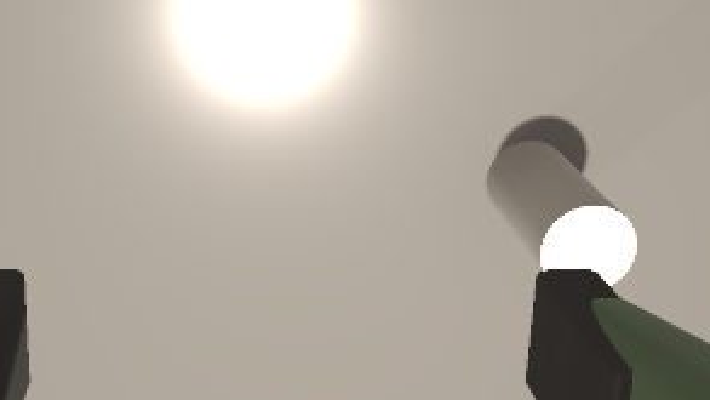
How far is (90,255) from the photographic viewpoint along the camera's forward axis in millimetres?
339

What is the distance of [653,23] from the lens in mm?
339

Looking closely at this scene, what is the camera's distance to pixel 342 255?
353 millimetres

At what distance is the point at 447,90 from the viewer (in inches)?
13.26

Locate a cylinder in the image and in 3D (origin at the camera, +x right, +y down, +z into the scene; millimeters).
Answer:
(560, 212), at (57, 3, 298)

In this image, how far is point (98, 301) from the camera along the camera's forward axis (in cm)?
34.6

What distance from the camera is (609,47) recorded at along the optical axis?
34.0cm

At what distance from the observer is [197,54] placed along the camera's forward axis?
1.049 feet
